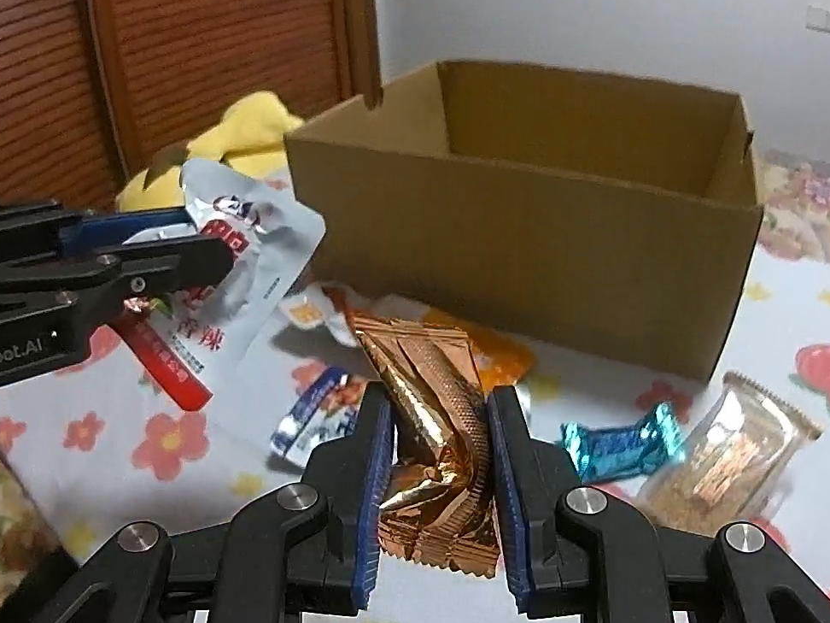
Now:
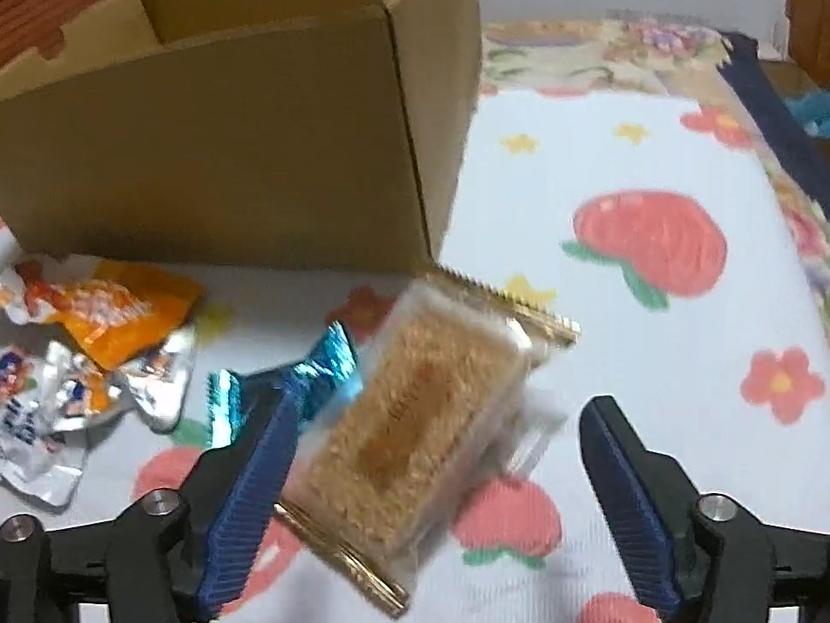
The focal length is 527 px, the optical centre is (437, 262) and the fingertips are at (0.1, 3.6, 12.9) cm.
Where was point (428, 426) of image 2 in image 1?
[735, 481]
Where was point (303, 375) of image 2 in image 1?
[643, 437]
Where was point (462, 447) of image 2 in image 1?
[755, 496]
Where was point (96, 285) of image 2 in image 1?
[441, 331]
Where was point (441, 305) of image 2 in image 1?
[746, 405]
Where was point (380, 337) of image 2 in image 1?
[691, 421]
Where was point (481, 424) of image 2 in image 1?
[767, 484]
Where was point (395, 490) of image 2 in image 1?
[712, 515]
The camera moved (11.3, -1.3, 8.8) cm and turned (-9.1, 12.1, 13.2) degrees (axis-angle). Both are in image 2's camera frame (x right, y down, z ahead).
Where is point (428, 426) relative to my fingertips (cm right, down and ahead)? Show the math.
Match in image 1: (735, 481)
Lens distortion: too large to triangulate
Estimated depth ≈ 15.2 cm
Right of the camera ≈ -0.3 cm
Down from the camera ≈ 4.9 cm
Offset = (right, down, depth) − fingertips = (-0.3, 4.9, 15.2) − (0.1, 3.6, 12.9) = (-0.4, 1.3, 2.3) cm
Is that point where the fingertips would close? no
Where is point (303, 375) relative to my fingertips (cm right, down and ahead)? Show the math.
Match in image 1: (643, 437)
Lens distortion: too large to triangulate
Estimated depth ≈ 18.5 cm
Right of the camera ≈ -4.9 cm
Down from the camera ≈ 4.1 cm
Offset = (right, down, depth) − fingertips = (-4.9, 4.1, 18.5) − (0.1, 3.6, 12.9) = (-5.0, 0.5, 5.6) cm
Is that point where the fingertips would close? no
